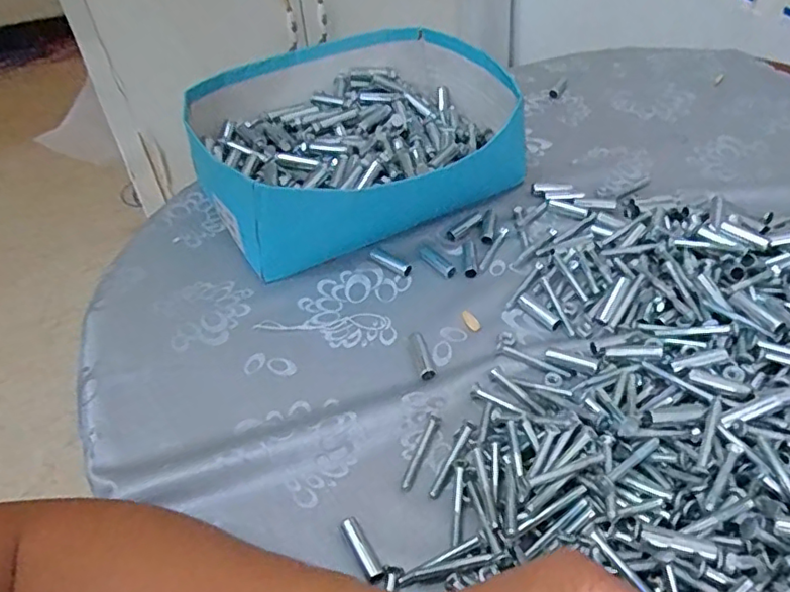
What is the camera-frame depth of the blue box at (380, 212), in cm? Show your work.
Edge pixels: (208, 200), (516, 81)
Real size across the line of sight: about 32.3 cm
Size in pixels = sqrt((516 - 208)^2 + (200 - 81)^2) = 330 px
Focal length: about 610 px
Depth = focal length * real size / size in pixels = 610 * 32.3 / 330 = 59.7 cm
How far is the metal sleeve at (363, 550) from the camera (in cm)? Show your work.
Edge pixels: (347, 518), (379, 580)
Real size across the line of sight: about 4.1 cm
Size in pixels = sqrt((379 - 347)^2 + (580 - 518)^2) = 70 px
Depth = focal length * real size / size in pixels = 610 * 4.1 / 70 = 35.7 cm
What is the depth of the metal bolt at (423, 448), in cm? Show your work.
Edge pixels: (436, 415), (402, 491)
Real size across the line of sight: about 5.5 cm
Size in pixels = sqrt((436 - 402)^2 + (491 - 415)^2) = 83 px
Depth = focal length * real size / size in pixels = 610 * 5.5 / 83 = 40.4 cm
